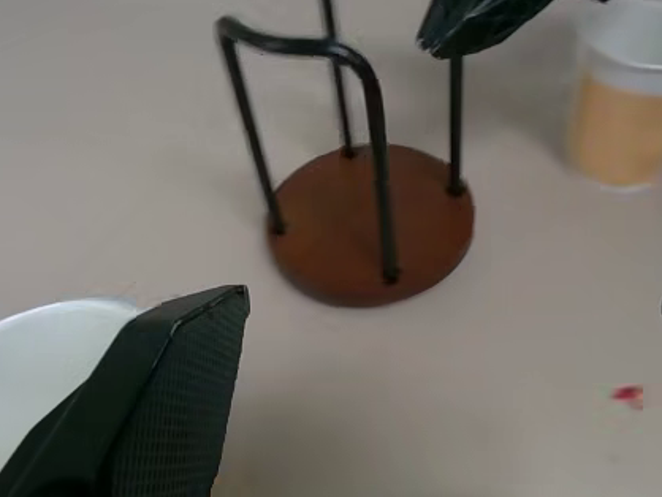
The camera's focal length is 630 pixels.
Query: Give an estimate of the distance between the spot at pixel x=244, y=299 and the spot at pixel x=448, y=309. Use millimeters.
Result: 198 millimeters.
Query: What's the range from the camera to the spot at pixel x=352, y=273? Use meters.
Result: 0.301 meters.
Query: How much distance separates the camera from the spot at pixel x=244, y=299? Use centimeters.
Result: 10.6 centimeters.
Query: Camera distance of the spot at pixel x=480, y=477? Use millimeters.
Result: 234 millimeters.
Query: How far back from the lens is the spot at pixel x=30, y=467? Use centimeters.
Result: 6.2 centimeters.
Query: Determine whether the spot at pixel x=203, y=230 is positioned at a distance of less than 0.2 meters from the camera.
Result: No.
